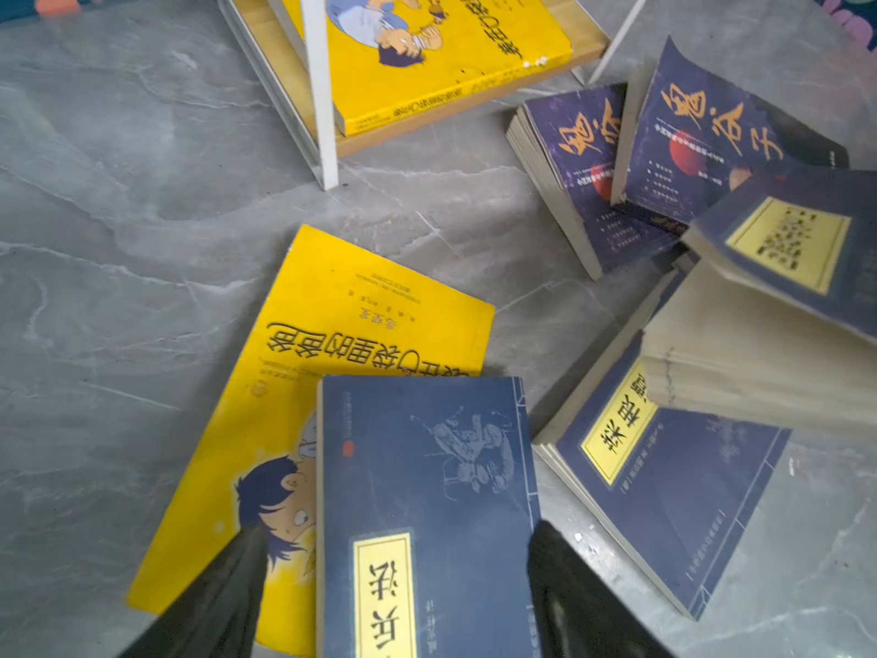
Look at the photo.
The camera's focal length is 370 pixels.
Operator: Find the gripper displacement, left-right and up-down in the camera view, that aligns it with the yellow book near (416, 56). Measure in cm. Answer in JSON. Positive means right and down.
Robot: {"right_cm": 1.6, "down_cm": -13.7}
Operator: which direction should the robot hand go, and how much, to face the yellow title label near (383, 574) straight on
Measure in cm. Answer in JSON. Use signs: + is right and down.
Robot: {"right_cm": -0.7, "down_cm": 9.3}
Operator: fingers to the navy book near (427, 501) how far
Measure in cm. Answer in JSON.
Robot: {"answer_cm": 11.0}
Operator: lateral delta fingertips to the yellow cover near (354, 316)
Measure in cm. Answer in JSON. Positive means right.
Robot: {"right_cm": -2.7}
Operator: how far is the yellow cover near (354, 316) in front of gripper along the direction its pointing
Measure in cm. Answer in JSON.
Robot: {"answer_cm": 15.5}
